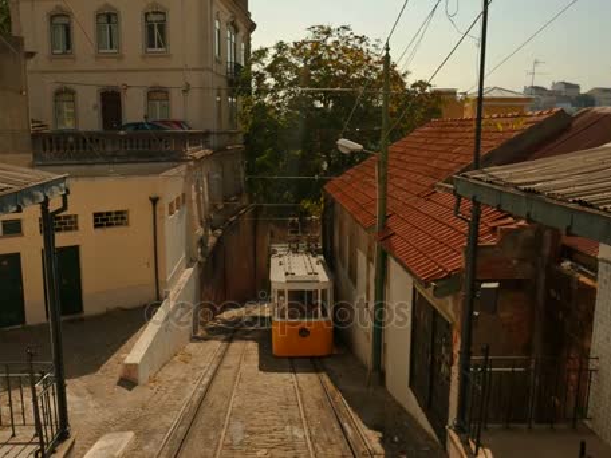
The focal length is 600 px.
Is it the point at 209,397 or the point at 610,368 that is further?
the point at 209,397

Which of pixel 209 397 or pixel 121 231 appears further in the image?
pixel 121 231

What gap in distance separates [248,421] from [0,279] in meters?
7.92

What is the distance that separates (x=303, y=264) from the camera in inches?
733

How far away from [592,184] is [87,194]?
1359cm

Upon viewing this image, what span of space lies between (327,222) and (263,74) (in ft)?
28.9

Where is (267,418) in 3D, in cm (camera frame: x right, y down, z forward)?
(-75, 372, 1165)

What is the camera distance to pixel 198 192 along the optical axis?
24381 mm

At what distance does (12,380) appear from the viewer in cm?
1181

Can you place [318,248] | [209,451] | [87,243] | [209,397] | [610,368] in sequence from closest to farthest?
1. [610,368]
2. [209,451]
3. [209,397]
4. [87,243]
5. [318,248]

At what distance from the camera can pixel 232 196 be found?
1378 inches

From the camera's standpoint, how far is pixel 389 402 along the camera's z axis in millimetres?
12771

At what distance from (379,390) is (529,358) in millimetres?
6909

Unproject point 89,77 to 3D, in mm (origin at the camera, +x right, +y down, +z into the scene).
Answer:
(-10785, -7582, 29191)

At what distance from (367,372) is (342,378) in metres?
0.70

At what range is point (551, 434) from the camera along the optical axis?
7.15m

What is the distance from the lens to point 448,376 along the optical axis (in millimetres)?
9160

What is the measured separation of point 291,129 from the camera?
27093 millimetres

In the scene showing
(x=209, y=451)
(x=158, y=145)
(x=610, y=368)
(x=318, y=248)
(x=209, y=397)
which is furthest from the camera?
(x=318, y=248)

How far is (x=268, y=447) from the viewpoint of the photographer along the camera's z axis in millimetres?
10224

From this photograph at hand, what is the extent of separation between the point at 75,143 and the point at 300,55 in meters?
13.4

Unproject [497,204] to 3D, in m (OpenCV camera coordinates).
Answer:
(1.89, -0.24, 5.97)

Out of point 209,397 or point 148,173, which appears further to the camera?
point 148,173
